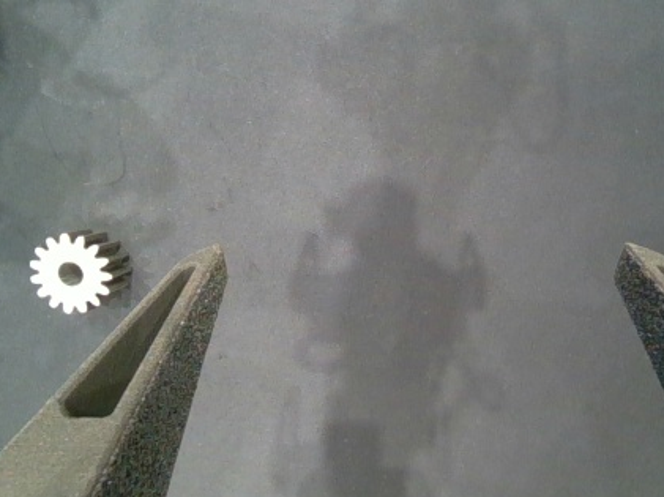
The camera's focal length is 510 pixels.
[request] In the real world, how wide is the small gear seen at (81,267) (inches)? Round it.
[reply] around 2 in
[request] How far off is the small gear seen at (81,267) from whoever took this picture (inches)? Round it.
[reply] around 13 in
